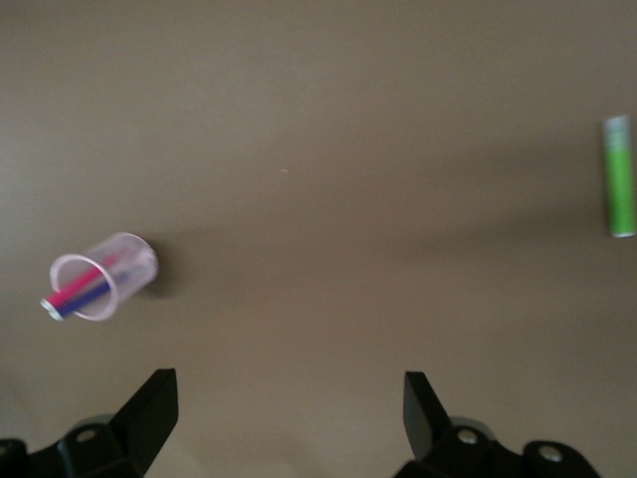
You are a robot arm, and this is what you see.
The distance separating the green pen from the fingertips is 43.7 cm.
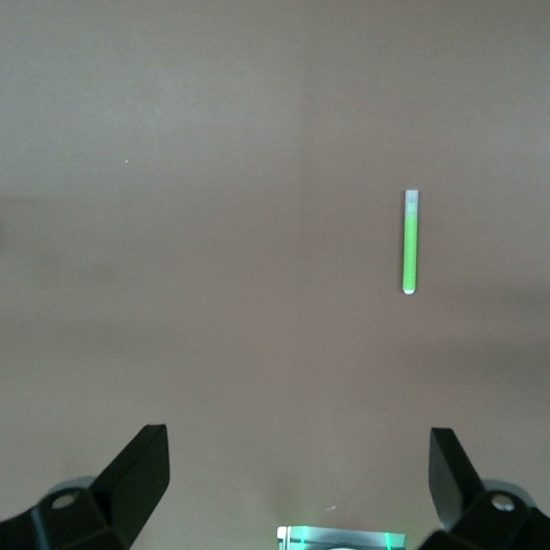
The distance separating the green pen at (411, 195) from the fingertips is 43.5 cm.
